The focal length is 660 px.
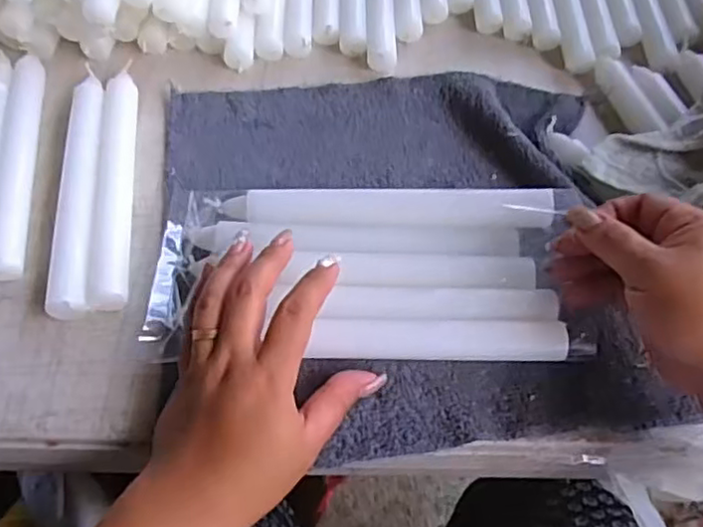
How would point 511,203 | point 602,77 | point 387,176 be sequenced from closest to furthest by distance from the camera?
point 511,203
point 387,176
point 602,77

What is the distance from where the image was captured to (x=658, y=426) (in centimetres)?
35.6

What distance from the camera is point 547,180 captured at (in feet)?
1.419

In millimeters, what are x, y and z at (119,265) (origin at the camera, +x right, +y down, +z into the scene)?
(-140, 1, 392)

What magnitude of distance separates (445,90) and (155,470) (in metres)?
0.339

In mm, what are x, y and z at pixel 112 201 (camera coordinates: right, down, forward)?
(-153, -40, 417)

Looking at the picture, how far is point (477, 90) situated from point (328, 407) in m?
0.269

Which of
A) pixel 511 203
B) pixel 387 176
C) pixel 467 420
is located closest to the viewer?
pixel 467 420

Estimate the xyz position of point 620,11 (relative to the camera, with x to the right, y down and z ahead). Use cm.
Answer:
(22.3, -20.8, 54.8)

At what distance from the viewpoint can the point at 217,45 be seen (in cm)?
51.9

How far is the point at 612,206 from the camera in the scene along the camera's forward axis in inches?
14.21

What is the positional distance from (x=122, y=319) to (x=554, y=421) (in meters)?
0.251

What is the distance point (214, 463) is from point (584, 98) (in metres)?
0.381

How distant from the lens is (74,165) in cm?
42.7

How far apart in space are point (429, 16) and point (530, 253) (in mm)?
256

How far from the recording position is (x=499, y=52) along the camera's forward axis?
1.759 ft

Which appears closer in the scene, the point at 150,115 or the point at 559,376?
the point at 559,376

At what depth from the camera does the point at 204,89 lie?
494 millimetres

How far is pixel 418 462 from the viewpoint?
0.367 meters

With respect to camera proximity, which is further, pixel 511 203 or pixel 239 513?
pixel 511 203

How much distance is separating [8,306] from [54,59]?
0.224m

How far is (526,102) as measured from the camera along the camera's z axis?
1.632 feet
